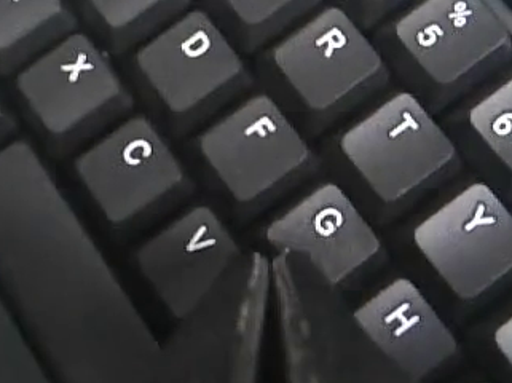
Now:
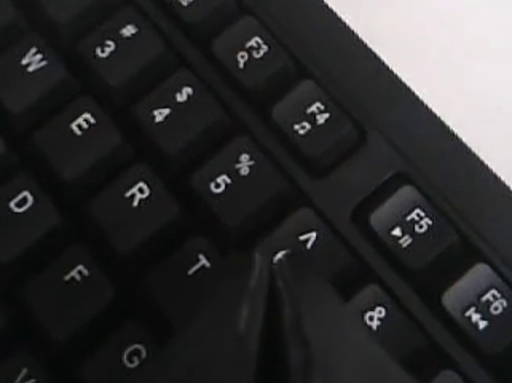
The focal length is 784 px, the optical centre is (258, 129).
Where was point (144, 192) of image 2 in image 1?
[338, 40]
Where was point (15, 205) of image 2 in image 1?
[188, 47]
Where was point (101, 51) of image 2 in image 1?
out of view
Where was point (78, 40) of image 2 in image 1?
out of view
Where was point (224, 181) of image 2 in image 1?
[434, 32]
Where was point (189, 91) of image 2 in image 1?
out of view
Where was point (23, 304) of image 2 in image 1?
[198, 157]
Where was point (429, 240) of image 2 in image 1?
out of view
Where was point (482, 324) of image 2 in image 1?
out of view
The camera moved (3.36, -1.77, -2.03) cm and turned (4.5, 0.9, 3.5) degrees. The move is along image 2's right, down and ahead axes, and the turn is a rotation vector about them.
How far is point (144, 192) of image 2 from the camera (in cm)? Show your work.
Match in image 1: (338, 40)
Lens distortion: small
With the camera's turn undone = (338, 40) rotated by (-4.5, -0.9, -3.5) degrees = (321, 98)
Disparity in x = 321 - 144 = 177 px
Pixels from centre = 321 - 258 = 63 px
Depth = (focal length * move right - pixels from centre * move ahead) / disparity = (784 * 3.36 - 63 * (-2.03)) / 177 = (2634.24 - (-127.89)) / 177 = 2762.13 / 177 = 15.6 cm
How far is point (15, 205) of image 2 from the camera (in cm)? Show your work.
Match in image 1: (188, 47)
Lens distortion: small
With the camera's turn undone = (188, 47) rotated by (-4.5, -0.9, -3.5) degrees = (173, 114)
Disparity in x = 173 - 15 = 158 px
Pixels from centre = 173 - 258 = -85 px
Depth = (focal length * move right - pixels from centre * move ahead) / disparity = (784 * 3.36 - (-85) * (-2.03)) / 158 = (2634.24 - 172.55) / 158 = 2461.69 / 158 = 15.6 cm
